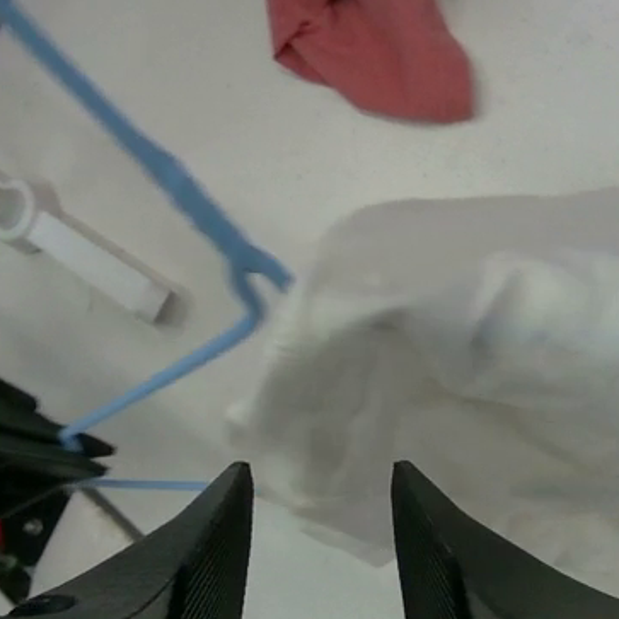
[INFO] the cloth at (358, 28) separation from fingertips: 39.8 centimetres.
